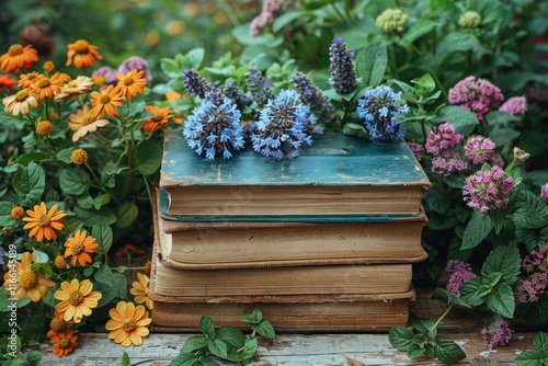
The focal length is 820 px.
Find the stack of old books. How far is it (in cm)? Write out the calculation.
Pixel: (287, 237)
Edge pixels: (156, 246), (423, 226)
Size in the image = sqrt((423 - 156)^2 + (246 - 226)^2) = 268 px
Physical size ≈ 21.3 cm
Depth = focal length * physical size / size in the image = 820 * 21.3 / 268 = 65.2 cm
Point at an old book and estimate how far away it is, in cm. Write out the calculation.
Pixel: (294, 181)
Edge pixels: (160, 183), (427, 179)
Size in the image = sqrt((427 - 160)^2 + (183 - 179)^2) = 267 px
Physical size ≈ 20.8 cm
Depth = focal length * physical size / size in the image = 820 * 20.8 / 267 = 63.9 cm
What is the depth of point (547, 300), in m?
0.662
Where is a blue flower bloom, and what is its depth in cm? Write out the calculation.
Pixel: (283, 126)
Edge pixels: (265, 156), (299, 96)
Size in the image = sqrt((299 - 265)^2 + (156 - 96)^2) = 69 px
Physical size ≈ 5.5 cm
Depth = focal length * physical size / size in the image = 820 * 5.5 / 69 = 65.4 cm
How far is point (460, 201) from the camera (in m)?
0.712
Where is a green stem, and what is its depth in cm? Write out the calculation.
Pixel: (431, 70)
Edge pixels: (412, 44), (448, 99)
Size in the image = sqrt((448 - 412)^2 + (99 - 44)^2) = 66 px
Physical size ≈ 6.4 cm
Depth = focal length * physical size / size in the image = 820 * 6.4 / 66 = 79.5 cm
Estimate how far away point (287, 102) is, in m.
0.666
